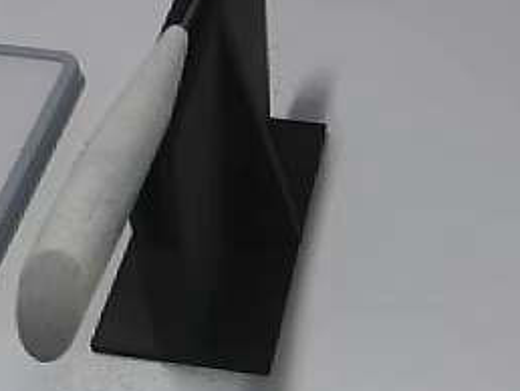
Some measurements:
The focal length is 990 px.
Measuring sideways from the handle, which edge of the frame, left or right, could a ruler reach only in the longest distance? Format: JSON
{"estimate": "right"}
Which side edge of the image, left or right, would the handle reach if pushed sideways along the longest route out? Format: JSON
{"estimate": "right"}
